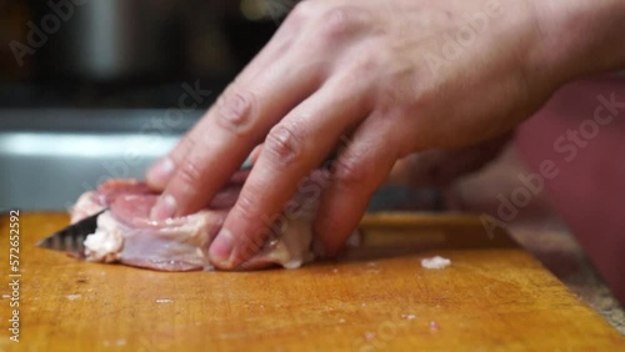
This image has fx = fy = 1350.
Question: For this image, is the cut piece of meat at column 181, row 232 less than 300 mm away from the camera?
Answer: no

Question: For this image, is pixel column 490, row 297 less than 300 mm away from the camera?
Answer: no

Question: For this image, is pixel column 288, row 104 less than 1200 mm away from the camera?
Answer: yes

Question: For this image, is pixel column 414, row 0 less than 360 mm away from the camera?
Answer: no

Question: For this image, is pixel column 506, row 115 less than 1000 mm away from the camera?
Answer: yes

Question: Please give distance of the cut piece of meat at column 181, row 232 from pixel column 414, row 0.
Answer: ~6.7 in

